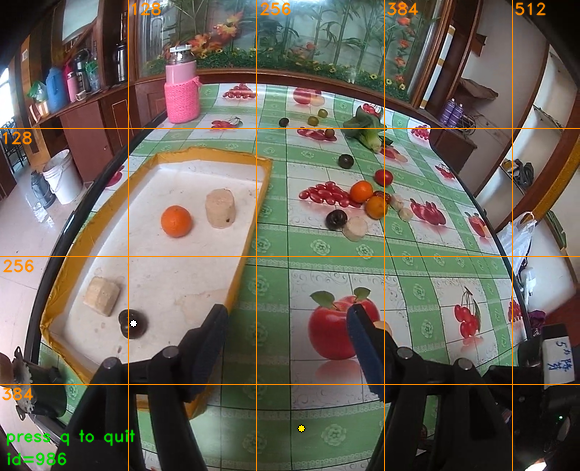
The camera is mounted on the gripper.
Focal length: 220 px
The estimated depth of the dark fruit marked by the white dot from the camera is 0.152 meters.
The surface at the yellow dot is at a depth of 0.142 meters.
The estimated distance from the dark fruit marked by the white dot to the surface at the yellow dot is 0.168 meters.
